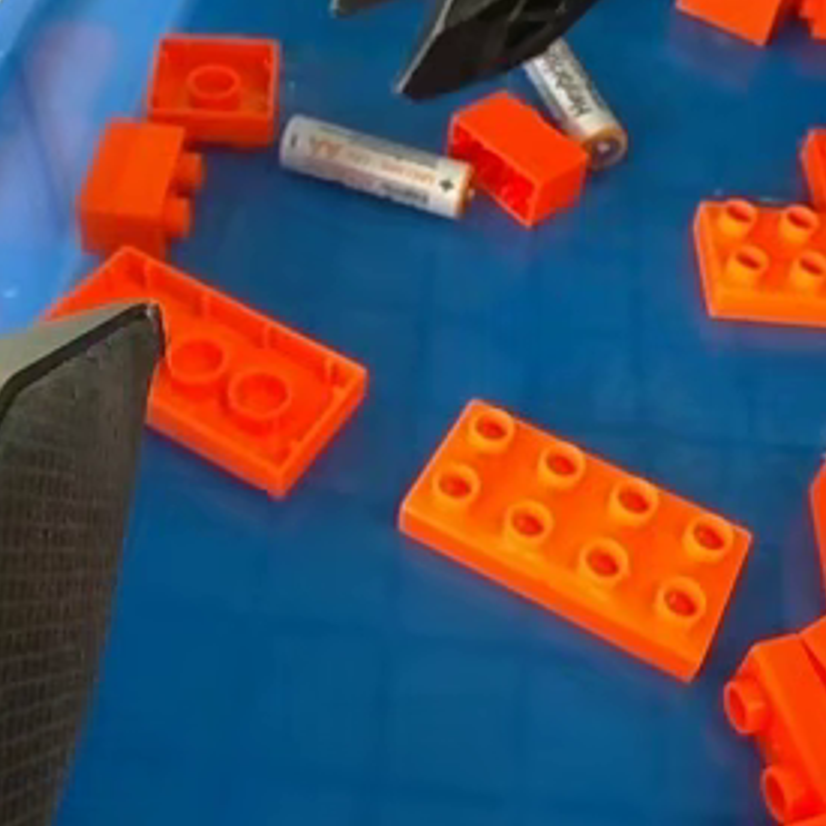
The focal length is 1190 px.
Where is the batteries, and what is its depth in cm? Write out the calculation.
Location: (379, 163)
Opposite edges: (280, 138), (467, 193)
Size in the image = sqrt((467 - 280)^2 + (193 - 138)^2) = 195 px
Actual size: about 4.5 cm
Depth = focal length * actual size / size in the image = 1190 * 4.5 / 195 = 27.5 cm
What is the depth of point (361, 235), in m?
0.27
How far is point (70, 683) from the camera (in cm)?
8.0
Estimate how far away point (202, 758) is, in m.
0.19
